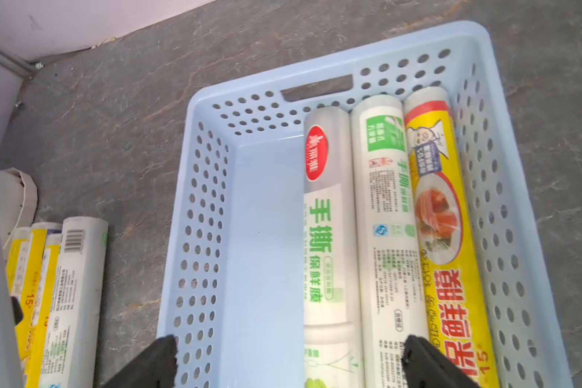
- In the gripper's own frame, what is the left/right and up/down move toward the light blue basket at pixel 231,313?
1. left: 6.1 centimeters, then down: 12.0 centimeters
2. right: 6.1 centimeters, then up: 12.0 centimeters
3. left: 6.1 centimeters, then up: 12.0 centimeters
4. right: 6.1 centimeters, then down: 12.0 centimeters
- 1
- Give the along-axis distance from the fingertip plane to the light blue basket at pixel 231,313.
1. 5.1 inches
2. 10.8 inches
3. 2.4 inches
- 1
